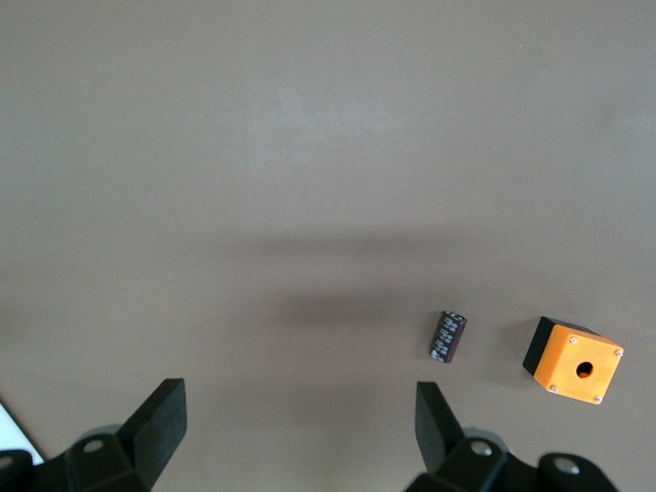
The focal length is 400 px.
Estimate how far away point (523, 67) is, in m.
0.468
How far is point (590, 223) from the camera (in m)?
0.501
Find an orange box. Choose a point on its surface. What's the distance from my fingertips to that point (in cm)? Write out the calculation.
Where the fingertips would meet: at (304, 392), depth: about 16.4 cm
Orange box: at (577, 360), depth: about 47.0 cm
Ahead = object depth - fingertip depth = 47.0 - 16.4 = 30.6 cm
Right of the fingertips: about 30.6 cm
Down from the fingertips: about 7.5 cm
Total distance = sqrt(ahead^2 + right^2 + down^2) = sqrt(30.6^2 + 30.6^2 + 7.5^2) = 43.9 cm
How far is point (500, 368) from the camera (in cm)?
53.7
